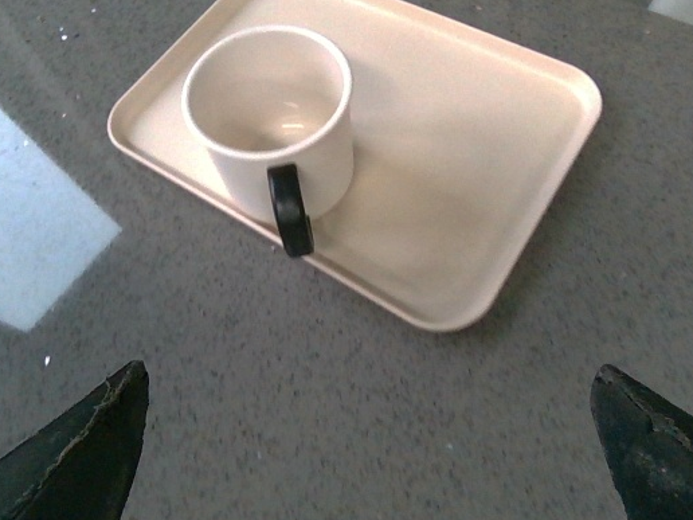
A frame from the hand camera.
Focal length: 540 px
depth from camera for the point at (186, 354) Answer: Roughly 32.2 cm.
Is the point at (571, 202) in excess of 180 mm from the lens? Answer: Yes.
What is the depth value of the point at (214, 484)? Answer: 28.9 cm, roughly.
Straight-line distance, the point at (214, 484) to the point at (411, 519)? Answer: That's roughly 10.7 cm.
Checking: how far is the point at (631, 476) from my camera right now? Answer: 9.0 cm or so.
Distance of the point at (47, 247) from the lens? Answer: 36.0 cm.
